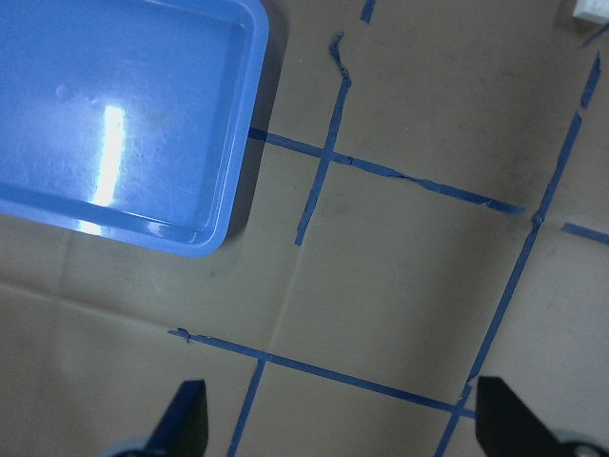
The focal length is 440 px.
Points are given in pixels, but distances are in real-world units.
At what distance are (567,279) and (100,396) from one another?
555mm

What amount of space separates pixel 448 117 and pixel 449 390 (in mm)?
312

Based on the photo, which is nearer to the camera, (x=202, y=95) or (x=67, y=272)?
(x=202, y=95)

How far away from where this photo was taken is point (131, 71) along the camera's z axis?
1.473ft

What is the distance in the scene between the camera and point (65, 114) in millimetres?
459

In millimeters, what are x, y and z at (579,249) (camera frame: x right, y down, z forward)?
(298, 23, 481)

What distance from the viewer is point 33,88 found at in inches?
17.85

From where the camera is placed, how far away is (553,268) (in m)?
0.49

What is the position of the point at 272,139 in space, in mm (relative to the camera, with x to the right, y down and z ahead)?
(-35, -93, 461)

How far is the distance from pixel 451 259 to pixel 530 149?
140 millimetres

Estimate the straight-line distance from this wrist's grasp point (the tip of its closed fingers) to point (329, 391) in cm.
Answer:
38.5

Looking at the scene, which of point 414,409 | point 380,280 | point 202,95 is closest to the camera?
point 202,95

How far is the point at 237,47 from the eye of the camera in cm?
44.2

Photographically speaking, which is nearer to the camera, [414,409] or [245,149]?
[245,149]

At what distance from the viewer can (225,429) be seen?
0.53m

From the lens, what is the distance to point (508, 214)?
475mm

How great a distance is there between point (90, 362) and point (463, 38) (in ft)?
1.78

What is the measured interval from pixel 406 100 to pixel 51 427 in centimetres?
56.3

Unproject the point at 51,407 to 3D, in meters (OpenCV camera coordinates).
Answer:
(-0.308, 0.217, 0.532)

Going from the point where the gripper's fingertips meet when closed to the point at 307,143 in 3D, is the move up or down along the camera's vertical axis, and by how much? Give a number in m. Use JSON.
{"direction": "up", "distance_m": 0.147}

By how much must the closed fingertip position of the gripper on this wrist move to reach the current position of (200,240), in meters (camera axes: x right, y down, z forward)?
(-0.123, -0.045, 0.302)

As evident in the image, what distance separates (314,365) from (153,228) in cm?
23.7

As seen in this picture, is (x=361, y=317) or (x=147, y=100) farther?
(x=361, y=317)

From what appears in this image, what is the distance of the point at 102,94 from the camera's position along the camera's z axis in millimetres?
454

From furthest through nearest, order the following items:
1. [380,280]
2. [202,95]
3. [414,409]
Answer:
1. [414,409]
2. [380,280]
3. [202,95]

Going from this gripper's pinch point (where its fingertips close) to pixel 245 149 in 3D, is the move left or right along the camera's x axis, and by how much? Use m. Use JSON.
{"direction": "left", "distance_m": 0.075}

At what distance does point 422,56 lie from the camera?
0.44m
